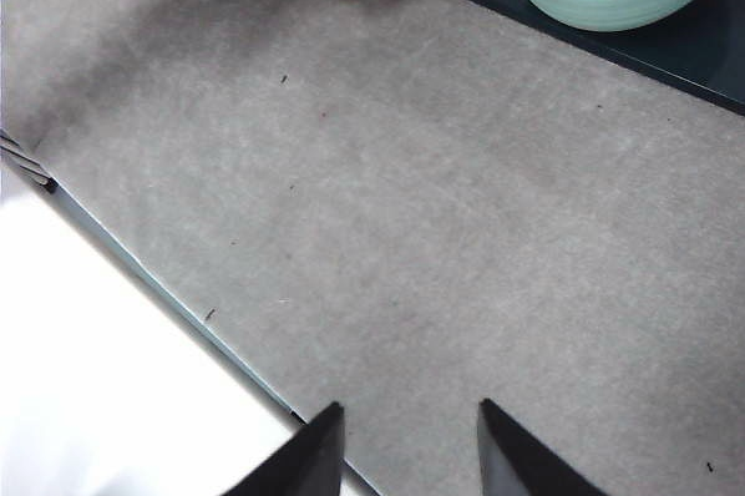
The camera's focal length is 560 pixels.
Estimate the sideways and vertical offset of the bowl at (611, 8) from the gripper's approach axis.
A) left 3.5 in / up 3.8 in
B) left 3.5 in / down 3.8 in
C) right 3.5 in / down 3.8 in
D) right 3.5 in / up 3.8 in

D)

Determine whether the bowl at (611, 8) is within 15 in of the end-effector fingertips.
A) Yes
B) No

A)

